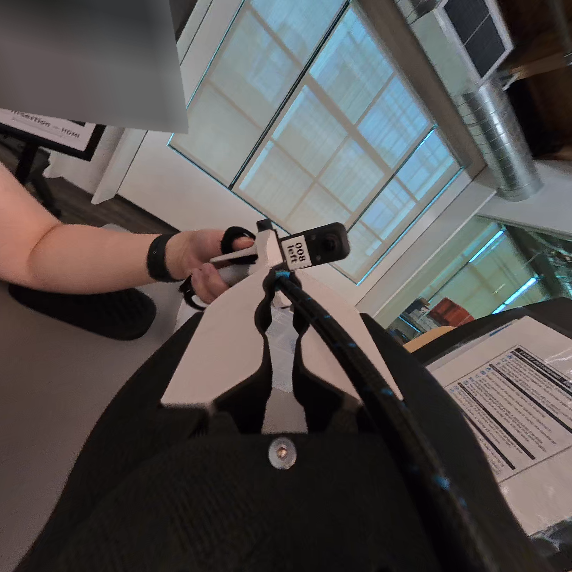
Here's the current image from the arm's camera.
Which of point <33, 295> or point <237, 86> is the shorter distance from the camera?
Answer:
point <33, 295>
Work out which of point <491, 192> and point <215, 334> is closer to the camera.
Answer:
point <215, 334>
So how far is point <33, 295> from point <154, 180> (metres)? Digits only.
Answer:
2.62
